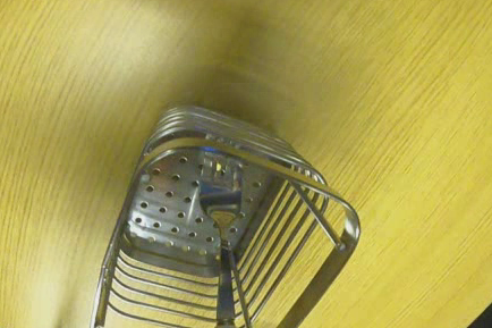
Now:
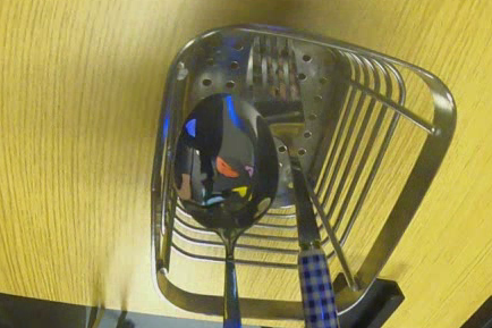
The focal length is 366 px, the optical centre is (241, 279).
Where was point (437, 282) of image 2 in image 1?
out of view
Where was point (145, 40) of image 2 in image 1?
[117, 102]
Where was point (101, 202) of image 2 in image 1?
[45, 243]
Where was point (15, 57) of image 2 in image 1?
[0, 88]
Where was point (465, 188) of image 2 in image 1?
[377, 272]
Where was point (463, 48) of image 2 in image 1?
[405, 146]
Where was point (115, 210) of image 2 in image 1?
[56, 253]
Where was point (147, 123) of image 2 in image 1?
[100, 180]
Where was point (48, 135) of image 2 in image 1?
[10, 172]
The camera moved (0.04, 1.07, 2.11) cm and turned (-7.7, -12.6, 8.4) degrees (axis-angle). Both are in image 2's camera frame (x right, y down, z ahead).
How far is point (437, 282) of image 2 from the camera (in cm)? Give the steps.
In image 1: out of view, so can't triangulate
Depth ≈ 24.6 cm
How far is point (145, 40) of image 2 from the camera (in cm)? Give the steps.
In image 1: (117, 102)
Lens distortion: too large to triangulate
Depth ≈ 11.6 cm
